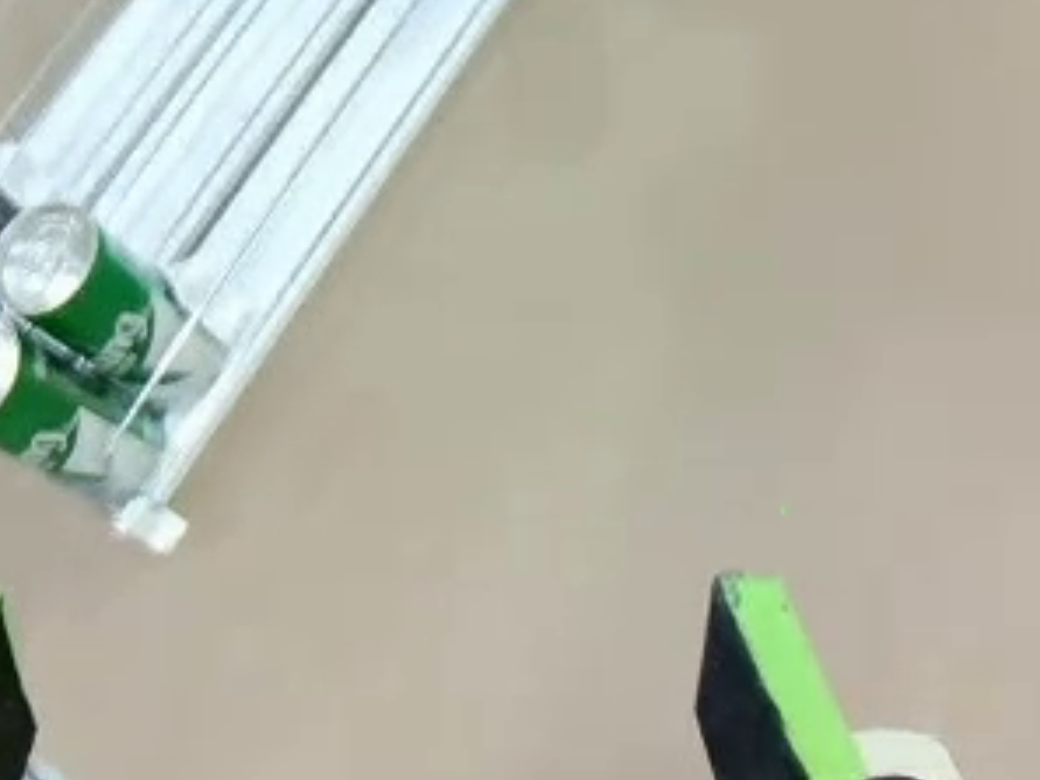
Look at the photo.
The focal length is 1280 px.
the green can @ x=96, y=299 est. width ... 5 centimetres
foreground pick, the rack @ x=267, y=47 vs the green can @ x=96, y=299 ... the green can
